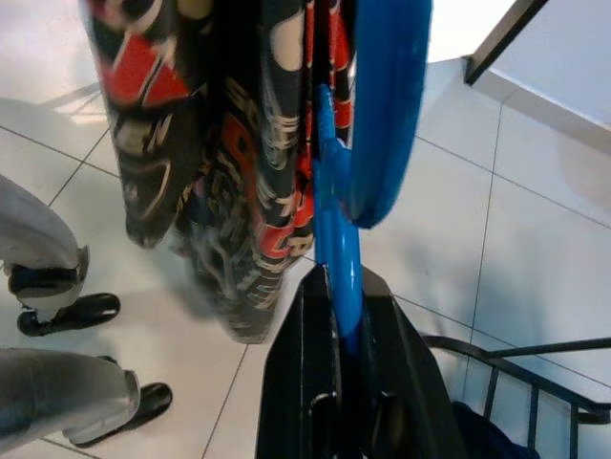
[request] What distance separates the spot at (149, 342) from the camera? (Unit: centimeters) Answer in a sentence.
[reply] Measured from the camera, the spot at (149, 342) is 78.5cm away.
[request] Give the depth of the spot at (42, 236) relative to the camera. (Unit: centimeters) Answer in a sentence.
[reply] The spot at (42, 236) is at a depth of 42.5cm.
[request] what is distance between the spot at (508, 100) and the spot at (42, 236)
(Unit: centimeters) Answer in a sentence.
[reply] The spot at (508, 100) and the spot at (42, 236) sit about 132.6cm from each other.
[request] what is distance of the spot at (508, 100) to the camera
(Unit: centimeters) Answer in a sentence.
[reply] The z-distance from the camera to the spot at (508, 100) is 125.0cm.
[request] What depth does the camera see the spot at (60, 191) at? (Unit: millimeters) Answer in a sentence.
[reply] The z-distance from the camera to the spot at (60, 191) is 871mm.
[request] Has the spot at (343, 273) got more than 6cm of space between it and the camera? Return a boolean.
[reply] true
